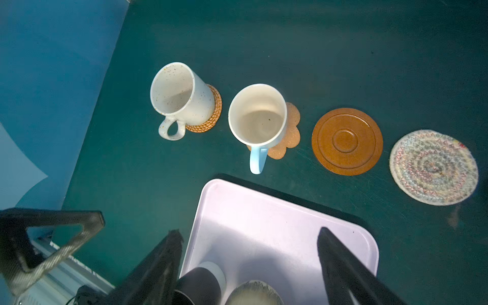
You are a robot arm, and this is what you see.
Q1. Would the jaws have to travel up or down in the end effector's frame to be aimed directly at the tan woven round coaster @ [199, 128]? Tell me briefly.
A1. It's down.

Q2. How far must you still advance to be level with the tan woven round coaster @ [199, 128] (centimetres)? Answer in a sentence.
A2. The approach depth from the fingertips to the tan woven round coaster @ [199, 128] is about 29.0 cm.

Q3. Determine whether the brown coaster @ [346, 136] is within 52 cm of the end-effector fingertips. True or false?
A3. true

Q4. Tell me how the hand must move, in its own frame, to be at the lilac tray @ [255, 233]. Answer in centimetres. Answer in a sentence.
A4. The gripper should go 2.1 cm to the right, 19.9 cm down and 15.0 cm forward.

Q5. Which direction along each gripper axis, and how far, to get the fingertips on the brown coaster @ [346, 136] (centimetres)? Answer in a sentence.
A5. Move 18.1 cm to the right, 4.1 cm down and 20.9 cm forward.

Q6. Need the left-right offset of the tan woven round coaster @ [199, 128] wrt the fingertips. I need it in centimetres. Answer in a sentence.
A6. Measured left/right from the fingertips, the tan woven round coaster @ [199, 128] sits 9.8 cm to the left.

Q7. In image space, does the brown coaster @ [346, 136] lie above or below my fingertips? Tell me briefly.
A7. The brown coaster @ [346, 136] appears above the fingertips in the photo.

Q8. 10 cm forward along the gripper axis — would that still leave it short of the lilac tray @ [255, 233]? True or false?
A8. true

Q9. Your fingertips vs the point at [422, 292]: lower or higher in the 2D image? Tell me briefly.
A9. The fingertips are higher in the 2D image.

